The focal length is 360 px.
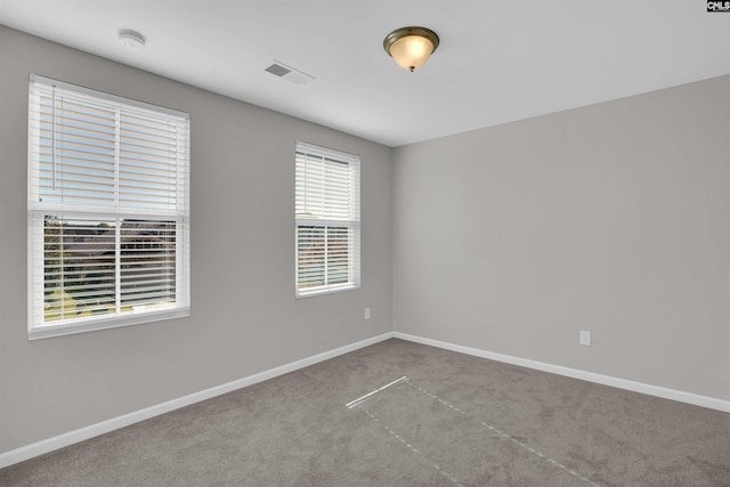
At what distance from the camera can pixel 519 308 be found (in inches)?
150

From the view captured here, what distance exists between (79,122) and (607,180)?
13.7 ft

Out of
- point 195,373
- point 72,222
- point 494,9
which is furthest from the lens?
point 195,373

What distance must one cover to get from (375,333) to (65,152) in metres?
3.58

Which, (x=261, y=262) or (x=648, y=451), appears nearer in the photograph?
(x=648, y=451)

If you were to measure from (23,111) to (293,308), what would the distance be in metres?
2.49

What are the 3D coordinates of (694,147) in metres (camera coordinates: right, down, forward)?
(2.63, -0.77, 2.89)

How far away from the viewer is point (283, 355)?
3580 mm

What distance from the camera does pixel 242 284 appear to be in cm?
325

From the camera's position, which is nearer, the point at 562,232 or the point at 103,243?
the point at 103,243

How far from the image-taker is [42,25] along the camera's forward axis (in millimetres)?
2117

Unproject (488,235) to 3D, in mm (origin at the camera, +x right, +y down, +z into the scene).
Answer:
(1384, -89, 4043)

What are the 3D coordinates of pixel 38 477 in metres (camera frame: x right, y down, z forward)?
(-1.83, 1.31, 2.02)

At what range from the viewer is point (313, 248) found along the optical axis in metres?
3.97

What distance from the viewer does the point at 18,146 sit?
7.12 ft

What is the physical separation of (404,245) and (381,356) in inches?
58.2

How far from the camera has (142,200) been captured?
2.67m

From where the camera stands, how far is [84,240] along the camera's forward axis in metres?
2.41

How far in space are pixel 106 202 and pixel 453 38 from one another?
100 inches

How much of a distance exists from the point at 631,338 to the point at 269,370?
328 centimetres

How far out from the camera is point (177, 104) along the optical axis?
2.85 m

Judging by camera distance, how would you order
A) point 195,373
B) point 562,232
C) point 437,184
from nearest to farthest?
point 195,373 < point 562,232 < point 437,184
